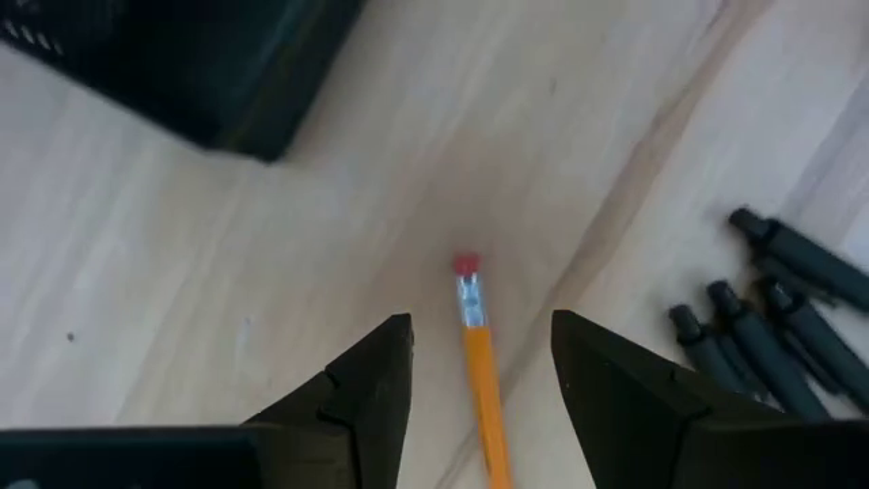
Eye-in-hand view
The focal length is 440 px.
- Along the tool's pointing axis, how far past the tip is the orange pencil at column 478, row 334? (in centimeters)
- 1.4 centimeters
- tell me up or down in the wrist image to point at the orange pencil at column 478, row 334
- down
